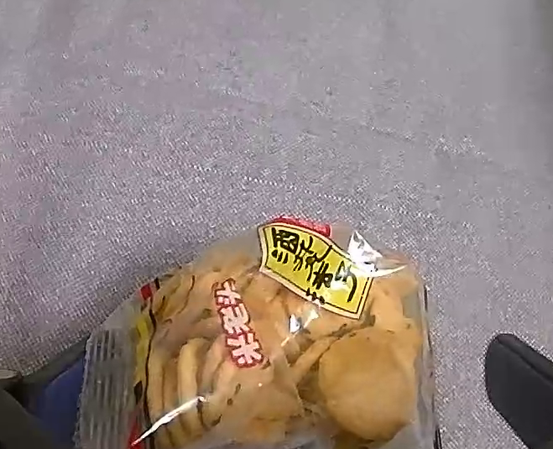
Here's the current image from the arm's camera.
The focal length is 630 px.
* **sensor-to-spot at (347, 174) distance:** 221 mm
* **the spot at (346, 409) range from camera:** 115 mm
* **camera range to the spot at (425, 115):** 245 mm
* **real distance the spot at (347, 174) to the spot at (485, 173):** 59 mm
